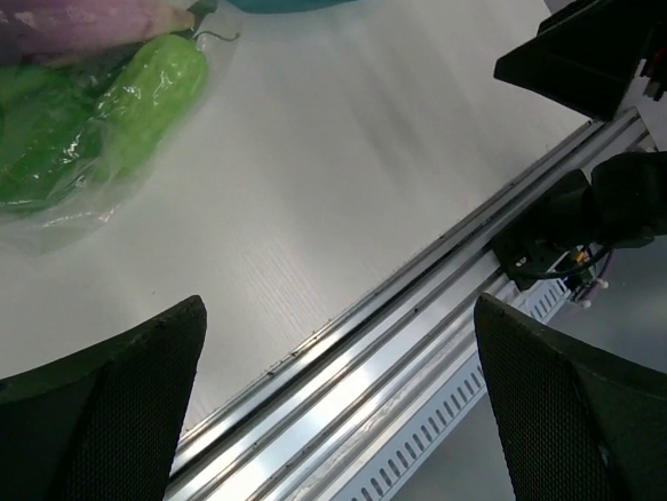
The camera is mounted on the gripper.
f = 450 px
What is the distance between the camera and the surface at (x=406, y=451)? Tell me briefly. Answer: 0.396m.
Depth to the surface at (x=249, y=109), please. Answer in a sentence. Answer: The surface at (x=249, y=109) sits about 0.394m away.
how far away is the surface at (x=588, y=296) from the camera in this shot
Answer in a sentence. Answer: Its depth is about 0.534m.
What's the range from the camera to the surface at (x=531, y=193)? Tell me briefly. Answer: About 0.530m.
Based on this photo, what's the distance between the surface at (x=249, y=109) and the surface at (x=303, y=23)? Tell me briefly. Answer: Close to 0.115m.
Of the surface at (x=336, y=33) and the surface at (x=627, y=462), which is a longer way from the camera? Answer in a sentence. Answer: The surface at (x=336, y=33) is further away.
